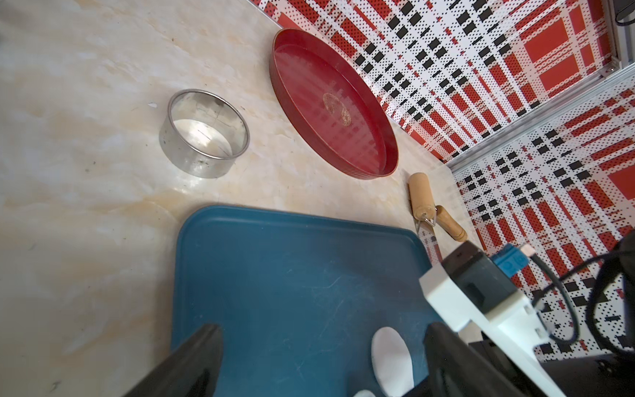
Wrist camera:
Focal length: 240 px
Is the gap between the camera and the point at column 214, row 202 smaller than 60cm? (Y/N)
Y

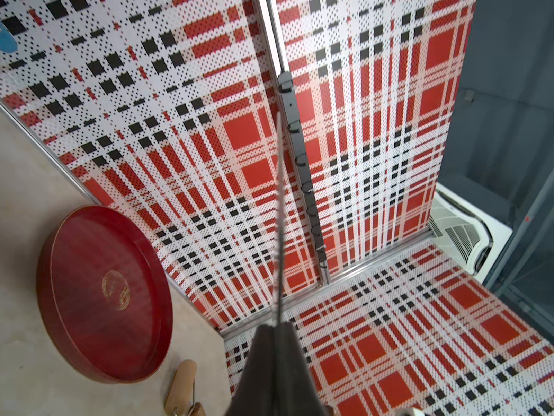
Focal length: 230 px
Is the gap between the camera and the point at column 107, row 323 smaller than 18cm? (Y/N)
N

